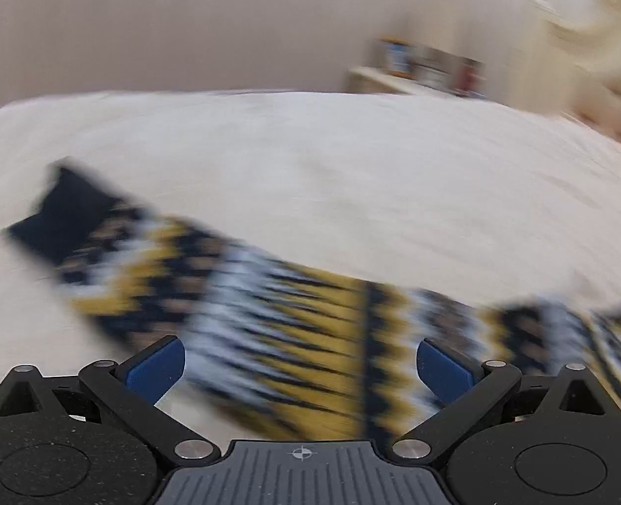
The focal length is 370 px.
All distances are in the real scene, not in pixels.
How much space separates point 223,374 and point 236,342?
0.019 meters

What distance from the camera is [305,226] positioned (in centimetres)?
25.5

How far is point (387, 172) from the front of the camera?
0.348 meters

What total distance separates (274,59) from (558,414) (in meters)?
1.179

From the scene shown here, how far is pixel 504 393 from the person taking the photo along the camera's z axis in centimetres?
7.7

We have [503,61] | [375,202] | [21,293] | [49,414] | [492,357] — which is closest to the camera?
[49,414]

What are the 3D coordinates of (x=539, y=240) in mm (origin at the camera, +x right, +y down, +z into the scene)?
(236, -14, 329)

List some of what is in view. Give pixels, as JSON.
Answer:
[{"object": "plain dark blue cuff", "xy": [58, 213]}]

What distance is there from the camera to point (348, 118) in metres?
0.442

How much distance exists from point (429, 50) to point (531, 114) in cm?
58.9

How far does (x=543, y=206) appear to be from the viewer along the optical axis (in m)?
0.402

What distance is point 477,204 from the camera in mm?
350

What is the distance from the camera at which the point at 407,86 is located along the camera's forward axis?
1196 millimetres

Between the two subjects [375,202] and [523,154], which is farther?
[523,154]

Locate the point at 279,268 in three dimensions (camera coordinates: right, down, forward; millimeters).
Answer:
(-18, 9, 217)

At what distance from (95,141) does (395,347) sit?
280mm

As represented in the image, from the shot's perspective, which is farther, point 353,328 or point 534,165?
point 534,165

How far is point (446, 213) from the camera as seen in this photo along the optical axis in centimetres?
31.7
